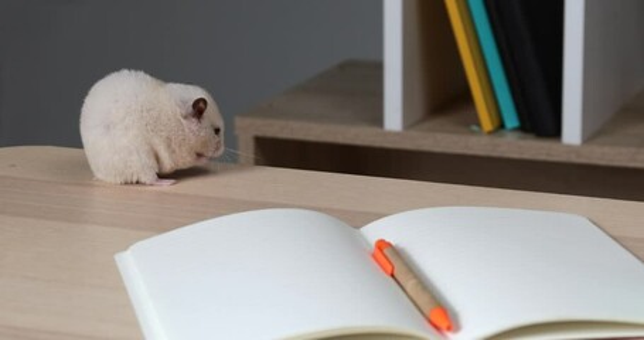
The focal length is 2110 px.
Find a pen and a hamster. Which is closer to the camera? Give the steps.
Pen: at (411, 285), depth ≈ 154.6 cm
Hamster: at (147, 128), depth ≈ 183.5 cm
Compare the depths: 154.6 < 183.5
Closer to the camera: pen
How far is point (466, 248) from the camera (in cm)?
161.5
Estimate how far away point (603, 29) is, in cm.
247.3
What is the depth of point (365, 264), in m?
1.59
